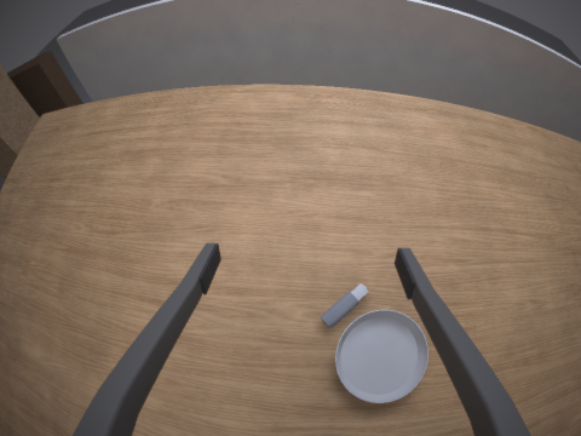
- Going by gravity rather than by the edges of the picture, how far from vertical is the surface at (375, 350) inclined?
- roughly 90°
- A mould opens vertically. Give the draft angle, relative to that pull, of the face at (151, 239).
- roughly 90°
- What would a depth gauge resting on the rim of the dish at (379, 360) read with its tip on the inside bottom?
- roughly 1.2 centimeters
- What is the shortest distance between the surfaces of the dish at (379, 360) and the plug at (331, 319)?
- roughly 1.0 centimeters
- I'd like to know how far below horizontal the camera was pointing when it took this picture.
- roughly 64°
